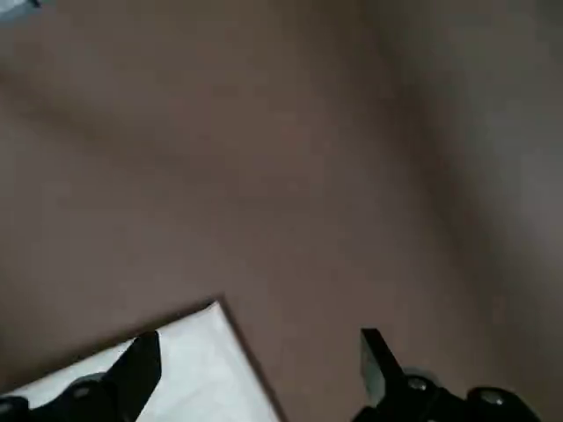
Q1. How far is the surface at (531, 287) from where the picture was taken, in inches? Tell me briefly.
A1. The depth of the surface at (531, 287) is 18.6 inches.

Q2. For this image, determine the depth of the surface at (69, 15). (Unit: inches) Tell me briefly.
A2. The surface at (69, 15) lies at roughly 16.0 inches from the camera.

Q3. From the camera, how far is the surface at (215, 67), in inches? Tell me briefly.
A3. Relative to the camera, the surface at (215, 67) sits at a depth of 16.6 inches.

